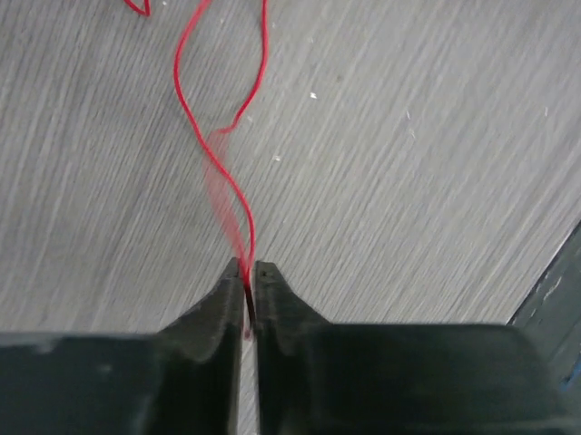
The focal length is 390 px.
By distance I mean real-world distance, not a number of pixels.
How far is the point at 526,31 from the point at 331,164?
0.379ft

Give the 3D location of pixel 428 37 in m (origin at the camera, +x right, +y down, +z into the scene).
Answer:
(0.066, -0.087, 0.193)

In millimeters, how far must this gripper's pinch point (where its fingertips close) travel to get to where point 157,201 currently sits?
73

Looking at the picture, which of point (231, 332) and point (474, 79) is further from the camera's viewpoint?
point (474, 79)

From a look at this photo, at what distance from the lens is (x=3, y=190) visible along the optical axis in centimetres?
17.7

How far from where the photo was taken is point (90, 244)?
0.627 ft

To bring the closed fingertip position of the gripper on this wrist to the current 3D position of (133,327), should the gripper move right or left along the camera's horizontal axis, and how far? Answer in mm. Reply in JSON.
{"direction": "left", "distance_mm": 71}

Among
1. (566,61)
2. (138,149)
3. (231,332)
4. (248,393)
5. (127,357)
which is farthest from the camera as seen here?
(566,61)

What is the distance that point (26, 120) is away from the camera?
17.1 centimetres

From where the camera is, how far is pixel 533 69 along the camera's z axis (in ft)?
0.679

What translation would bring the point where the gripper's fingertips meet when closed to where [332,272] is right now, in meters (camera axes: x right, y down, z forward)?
(0.037, 0.012, 0.070)

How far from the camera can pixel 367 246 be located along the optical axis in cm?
21.8

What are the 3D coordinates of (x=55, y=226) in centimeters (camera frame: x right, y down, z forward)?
(-11.7, 0.4, 18.6)

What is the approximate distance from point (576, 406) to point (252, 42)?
307 mm

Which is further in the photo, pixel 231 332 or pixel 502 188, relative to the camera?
pixel 502 188

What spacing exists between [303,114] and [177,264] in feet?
0.328

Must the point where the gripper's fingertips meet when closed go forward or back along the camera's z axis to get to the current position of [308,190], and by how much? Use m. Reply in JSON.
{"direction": "forward", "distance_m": 0.055}

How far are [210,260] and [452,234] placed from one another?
0.135 metres

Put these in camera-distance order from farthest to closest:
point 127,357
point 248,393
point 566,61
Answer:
1. point 566,61
2. point 248,393
3. point 127,357

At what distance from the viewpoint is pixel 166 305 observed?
207mm

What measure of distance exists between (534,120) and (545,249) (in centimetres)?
7.7

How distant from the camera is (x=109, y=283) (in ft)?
0.651

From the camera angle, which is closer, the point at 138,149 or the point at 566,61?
the point at 138,149

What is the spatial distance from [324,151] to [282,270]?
67 mm

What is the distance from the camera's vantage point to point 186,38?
0.174m

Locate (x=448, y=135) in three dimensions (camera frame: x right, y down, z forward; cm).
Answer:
(8.1, -4.2, 20.9)

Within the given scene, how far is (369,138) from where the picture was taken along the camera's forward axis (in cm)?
20.2
